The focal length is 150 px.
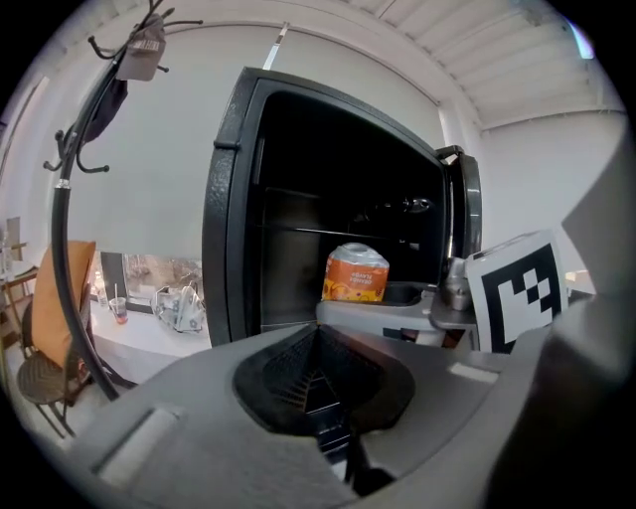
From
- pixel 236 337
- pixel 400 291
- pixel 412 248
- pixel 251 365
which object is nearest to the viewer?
pixel 251 365

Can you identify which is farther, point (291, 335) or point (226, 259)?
point (226, 259)

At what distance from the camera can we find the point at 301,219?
1.470 feet

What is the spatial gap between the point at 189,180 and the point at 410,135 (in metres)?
0.794

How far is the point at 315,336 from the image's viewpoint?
98 mm

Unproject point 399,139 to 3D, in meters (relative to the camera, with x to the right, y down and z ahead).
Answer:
(0.118, -0.162, 0.169)

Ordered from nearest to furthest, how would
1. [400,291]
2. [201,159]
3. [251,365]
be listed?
[251,365] < [400,291] < [201,159]

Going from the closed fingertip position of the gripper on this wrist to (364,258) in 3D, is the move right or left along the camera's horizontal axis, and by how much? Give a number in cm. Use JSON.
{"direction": "right", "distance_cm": 3.4}

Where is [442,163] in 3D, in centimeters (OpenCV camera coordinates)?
(24.3, -17.4, 21.6)

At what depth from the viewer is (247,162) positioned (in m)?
0.108

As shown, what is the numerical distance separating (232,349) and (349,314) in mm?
82

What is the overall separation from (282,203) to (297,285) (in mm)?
258

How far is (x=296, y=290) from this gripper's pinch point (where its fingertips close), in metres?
0.374

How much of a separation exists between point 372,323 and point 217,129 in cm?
90.6

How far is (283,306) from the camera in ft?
1.503

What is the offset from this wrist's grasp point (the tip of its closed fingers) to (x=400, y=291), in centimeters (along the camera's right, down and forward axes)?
(9.2, -0.6, 5.4)

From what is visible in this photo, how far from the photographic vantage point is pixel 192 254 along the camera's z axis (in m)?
0.553

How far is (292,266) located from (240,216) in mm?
351

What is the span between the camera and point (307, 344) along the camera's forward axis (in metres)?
0.091

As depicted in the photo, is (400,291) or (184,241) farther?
(184,241)

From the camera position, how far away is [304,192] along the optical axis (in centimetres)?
43.2

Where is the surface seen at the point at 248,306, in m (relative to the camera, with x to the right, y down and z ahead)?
(-0.069, 0.054, 0.138)

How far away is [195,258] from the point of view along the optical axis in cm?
56.2

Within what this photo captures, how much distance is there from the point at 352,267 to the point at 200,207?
710mm

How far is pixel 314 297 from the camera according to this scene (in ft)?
1.633

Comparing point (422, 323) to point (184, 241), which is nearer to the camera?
point (422, 323)

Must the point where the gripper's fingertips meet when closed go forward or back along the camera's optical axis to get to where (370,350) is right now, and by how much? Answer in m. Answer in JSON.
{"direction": "back", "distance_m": 0.043}
